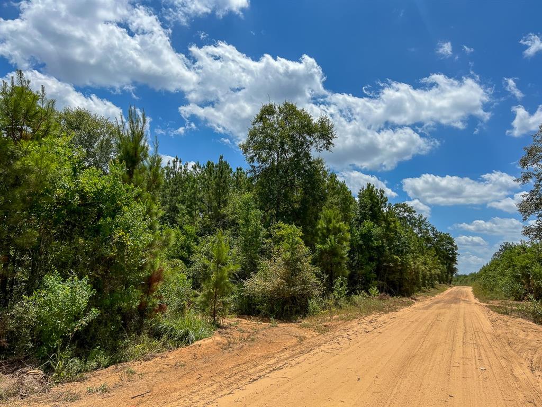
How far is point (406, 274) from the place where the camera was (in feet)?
95.0

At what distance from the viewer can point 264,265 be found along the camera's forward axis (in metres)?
15.9

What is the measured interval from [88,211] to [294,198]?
17957 mm

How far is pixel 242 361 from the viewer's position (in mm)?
7609

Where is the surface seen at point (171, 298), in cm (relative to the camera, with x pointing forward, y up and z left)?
(1079, -338, 357)

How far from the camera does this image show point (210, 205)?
29609 millimetres

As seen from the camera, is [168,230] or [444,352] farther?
[168,230]

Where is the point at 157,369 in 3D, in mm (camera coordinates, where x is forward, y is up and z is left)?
(6949, -3815, 2619)

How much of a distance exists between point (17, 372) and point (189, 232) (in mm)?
18420

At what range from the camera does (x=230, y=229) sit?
24125 mm

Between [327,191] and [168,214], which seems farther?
[168,214]

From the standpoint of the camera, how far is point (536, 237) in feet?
62.5

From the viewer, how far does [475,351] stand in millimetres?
8562

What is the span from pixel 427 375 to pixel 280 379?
10.4 ft

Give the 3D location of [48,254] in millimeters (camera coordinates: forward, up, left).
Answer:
(7781, -1319, 5735)

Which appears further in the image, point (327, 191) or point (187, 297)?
point (327, 191)

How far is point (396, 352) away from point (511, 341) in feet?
16.4

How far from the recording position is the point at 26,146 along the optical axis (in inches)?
271

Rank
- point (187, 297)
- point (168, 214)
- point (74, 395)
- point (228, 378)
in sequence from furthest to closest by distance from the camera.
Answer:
point (168, 214)
point (187, 297)
point (228, 378)
point (74, 395)

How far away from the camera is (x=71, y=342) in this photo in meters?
7.49

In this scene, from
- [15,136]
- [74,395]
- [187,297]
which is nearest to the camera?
[74,395]

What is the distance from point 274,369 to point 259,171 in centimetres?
1933

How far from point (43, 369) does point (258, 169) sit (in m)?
20.1
